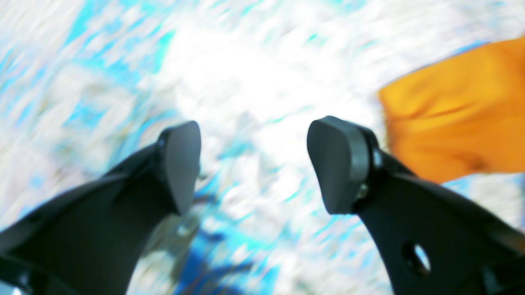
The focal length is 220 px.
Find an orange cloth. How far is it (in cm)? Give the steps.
Position in the image: (454, 103)
Edges: (451, 58), (466, 174)
Apparent size = sqrt((466 - 451)^2 + (174 - 58)^2) = 117 px
True size: about 13.5 cm
Distance from the camera = focal length * true size / apparent size = 220 * 13.5 / 117 = 25.4 cm
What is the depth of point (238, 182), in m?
0.220
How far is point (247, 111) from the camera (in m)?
0.224
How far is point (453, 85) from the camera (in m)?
0.253
